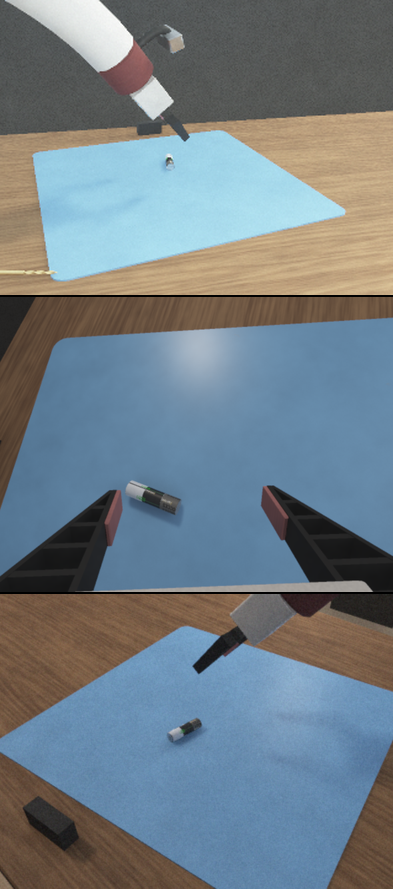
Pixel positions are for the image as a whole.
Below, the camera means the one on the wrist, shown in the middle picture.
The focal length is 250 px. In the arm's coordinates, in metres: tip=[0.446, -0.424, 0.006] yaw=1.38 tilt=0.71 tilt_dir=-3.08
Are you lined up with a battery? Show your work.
Battery: pixel (153, 497)
Going straight down, the gripper lands at: (207, 509)
Gap right in the picture ≈ -0.045 m
Gap up in the picture ≈ 0.011 m
Picture right, in the arm's axes = (cos(yaw), sin(yaw)) = (cos(1.38), sin(1.38)) = (0.190, 0.982)
Picture up, in the arm's axes = (-sin(yaw), cos(yaw)) = (-0.982, 0.190)
Move = gap right × picture right + gap up × picture up = -0.045 × (0.190, 0.982) + 0.011 × (-0.982, 0.190) = (-0.019, -0.042) m
Target = tip + move = (0.446, -0.424) + (-0.019, -0.042) = (0.427, -0.466) m
Length of the move = √((-0.019)² + (-0.042)²) = 0.046 m
Lined up (within 0.02 m)? 0.046 ≥ 0.02, so no
